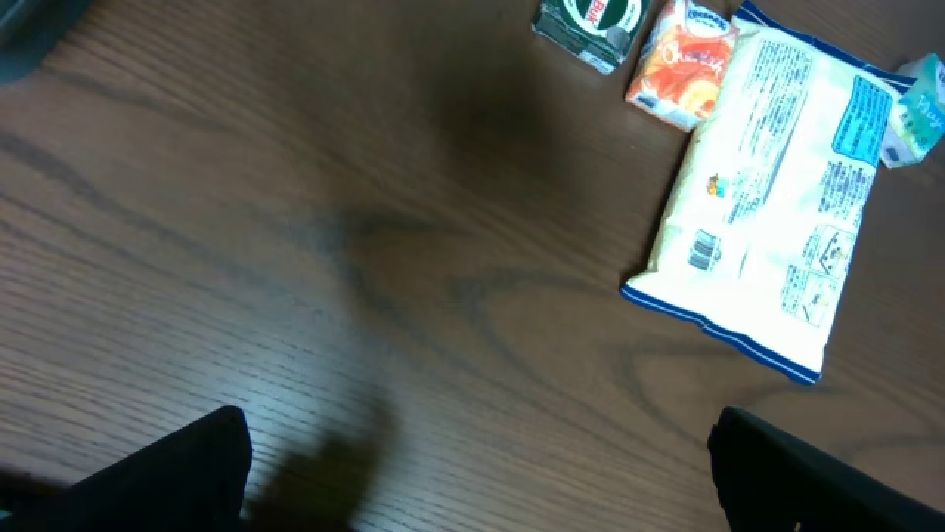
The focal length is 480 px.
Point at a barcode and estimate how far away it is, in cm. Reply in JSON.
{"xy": [703, 250], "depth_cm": 29.5}
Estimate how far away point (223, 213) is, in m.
0.257
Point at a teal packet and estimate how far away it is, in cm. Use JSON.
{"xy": [592, 27], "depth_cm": 29.1}
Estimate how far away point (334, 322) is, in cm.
26.8
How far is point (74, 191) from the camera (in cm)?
24.0
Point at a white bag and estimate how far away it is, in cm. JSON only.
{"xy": [743, 275], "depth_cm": 29.3}
